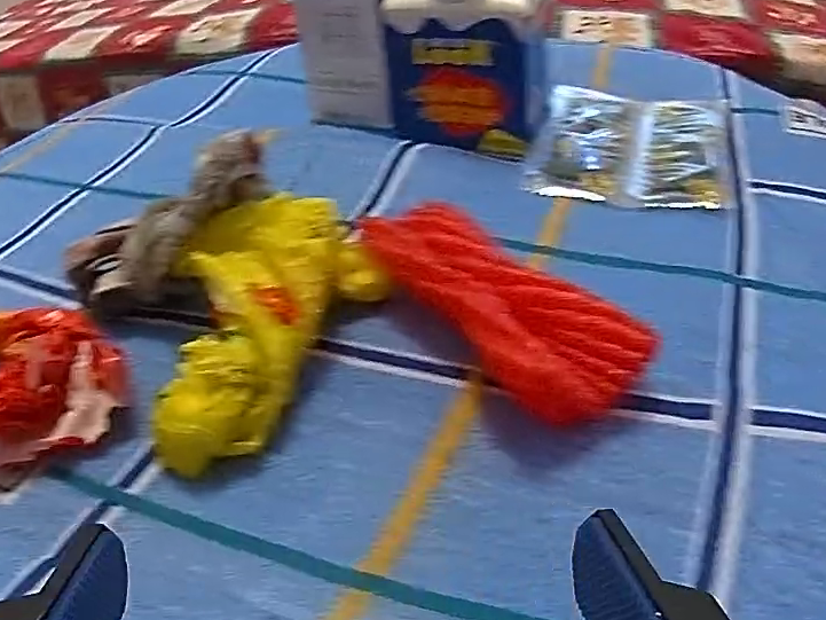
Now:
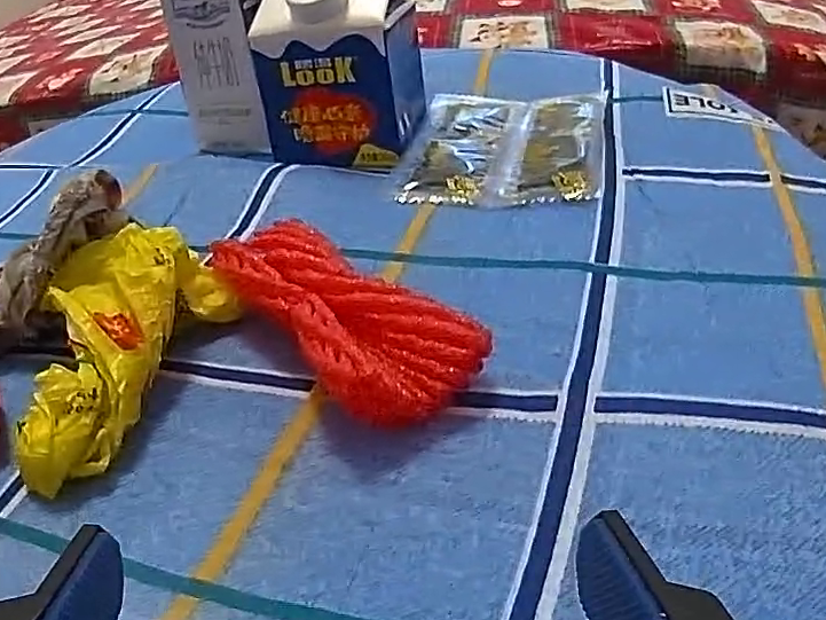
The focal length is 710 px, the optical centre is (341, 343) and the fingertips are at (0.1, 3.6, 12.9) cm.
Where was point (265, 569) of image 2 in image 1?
[437, 564]
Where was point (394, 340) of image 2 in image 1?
[564, 337]
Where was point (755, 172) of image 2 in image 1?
out of view
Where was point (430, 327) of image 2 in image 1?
[600, 326]
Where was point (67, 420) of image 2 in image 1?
[220, 394]
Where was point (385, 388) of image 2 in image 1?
[563, 385]
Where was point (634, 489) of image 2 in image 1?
[789, 503]
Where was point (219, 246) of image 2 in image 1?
[369, 223]
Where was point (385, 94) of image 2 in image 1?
[518, 81]
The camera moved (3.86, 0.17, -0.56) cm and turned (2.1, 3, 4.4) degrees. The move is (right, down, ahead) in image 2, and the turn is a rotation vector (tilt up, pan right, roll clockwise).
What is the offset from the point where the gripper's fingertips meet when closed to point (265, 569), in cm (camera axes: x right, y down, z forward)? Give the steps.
In image 1: (437, 564)
Lens distortion: small
Corrected for the turn = (437, 564) rotated by (-2.1, -3, -4.4) degrees = (418, 585)
Parallax in x = 418 - 265 = 153 px
Pixels from centre = 418 - 341 = 77 px
Depth = (focal length × move right - pixels from centre × move ahead) / parallax = (710 × 3.86 - 77 × (-0.56)) / 153 = (2740.6 - (-43.12)) / 153 = 2783.72 / 153 = 18.2 cm
Right of the camera ≈ -2.0 cm
Down from the camera ≈ 6.0 cm
Offset = (right, down, depth) - fingertips = (-2.0, 6.0, 18.2) - (0.1, 3.6, 12.9) = (-2.1, 2.4, 5.3) cm
Between the fingers? no
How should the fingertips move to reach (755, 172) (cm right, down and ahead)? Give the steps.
In image 1: out of view, so can't triangulate
Depth ≈ 28.0 cm
Right of the camera ≈ 19.1 cm
Down from the camera ≈ -7.9 cm
Offset = (right, down, depth) - fingertips = (19.1, -7.9, 28.0) - (0.1, 3.6, 12.9) = (19.0, -11.5, 15.1) cm
Between the fingers? no
